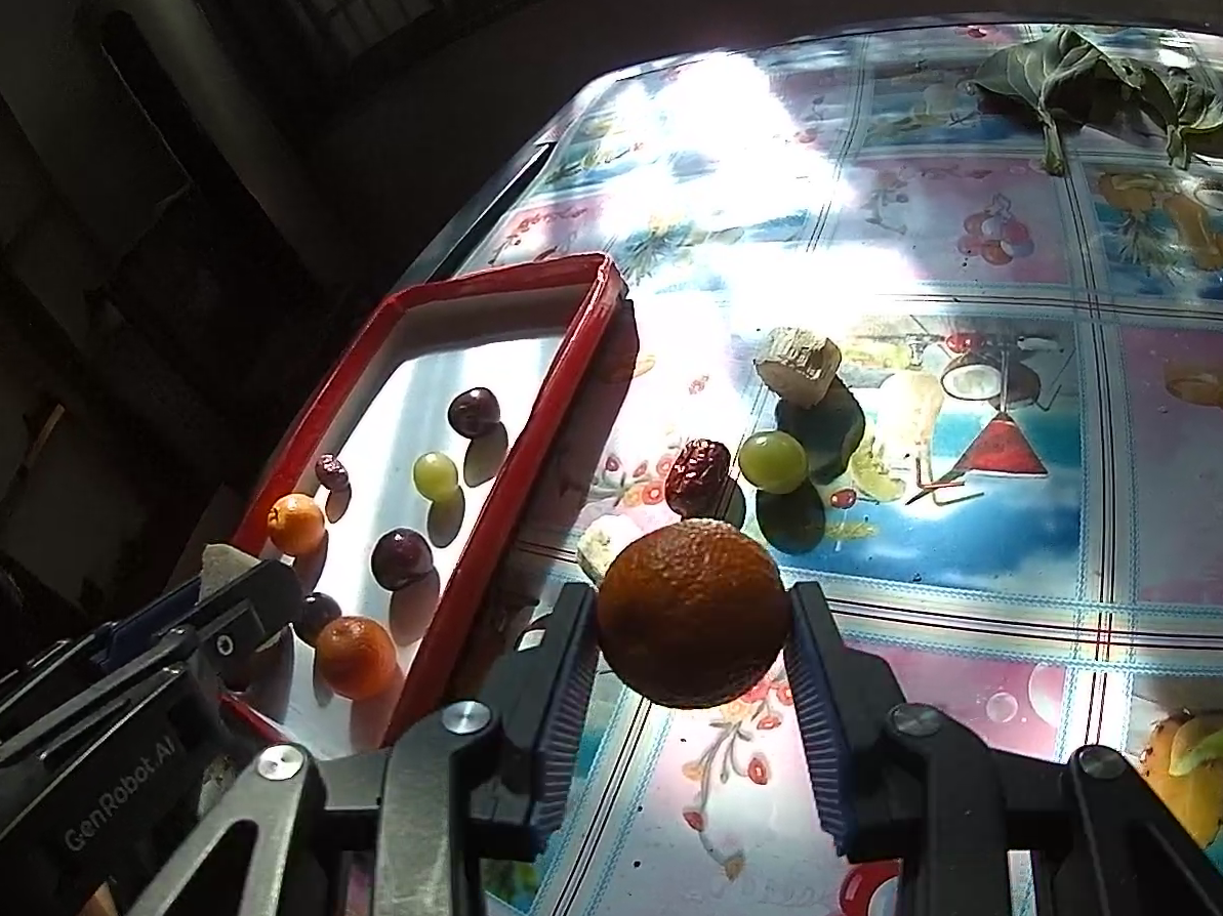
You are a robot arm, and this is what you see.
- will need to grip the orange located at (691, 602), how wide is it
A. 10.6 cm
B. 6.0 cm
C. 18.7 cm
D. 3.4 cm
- D. 3.4 cm
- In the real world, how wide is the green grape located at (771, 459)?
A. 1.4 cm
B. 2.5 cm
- B. 2.5 cm
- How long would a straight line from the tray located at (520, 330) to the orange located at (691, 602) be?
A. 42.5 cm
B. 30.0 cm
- B. 30.0 cm
